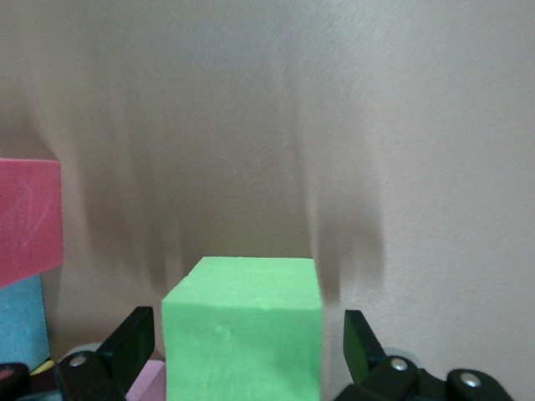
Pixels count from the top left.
Q1. If the light blue block at (22, 325) were moved to exactly where the green block at (242, 317) is, would it look bigger in the photo?
A1. Yes.

Q2. The green block at (242, 317) is not as close as the pink block at (30, 196) to which side edge of the photo, left or right?
A2. Left.

Q3. If the pink block at (30, 196) tows the green block at (242, 317) behind it, which way is the pair heading in the image, right or left?
A3. Left.

Q4. Towing the green block at (242, 317) and the light blue block at (22, 325) away from the lens together, is the green block at (242, 317) the trailing one?
A4. Yes.

